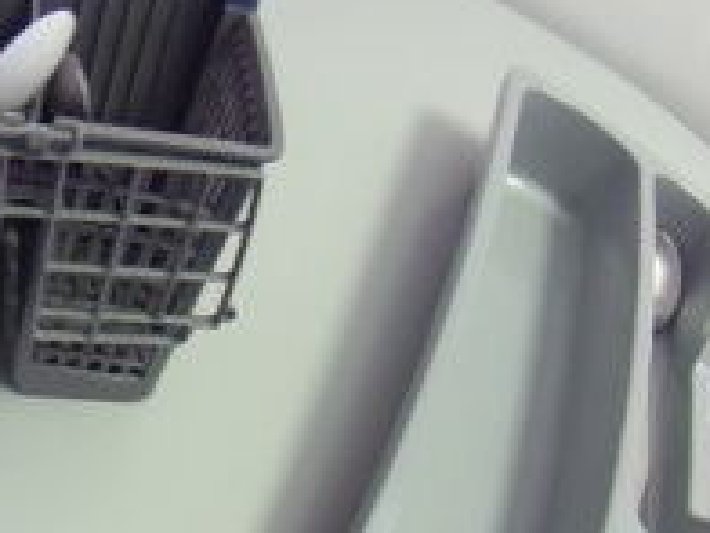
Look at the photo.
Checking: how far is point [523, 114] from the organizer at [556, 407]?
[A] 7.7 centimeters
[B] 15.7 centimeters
B
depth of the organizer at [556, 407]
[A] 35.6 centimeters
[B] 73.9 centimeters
A
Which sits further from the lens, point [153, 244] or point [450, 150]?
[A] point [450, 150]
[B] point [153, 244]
A
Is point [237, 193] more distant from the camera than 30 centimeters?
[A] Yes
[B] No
B
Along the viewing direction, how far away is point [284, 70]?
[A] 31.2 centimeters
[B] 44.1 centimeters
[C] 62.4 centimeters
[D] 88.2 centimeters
B
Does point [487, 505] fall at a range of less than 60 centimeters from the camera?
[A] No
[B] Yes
B
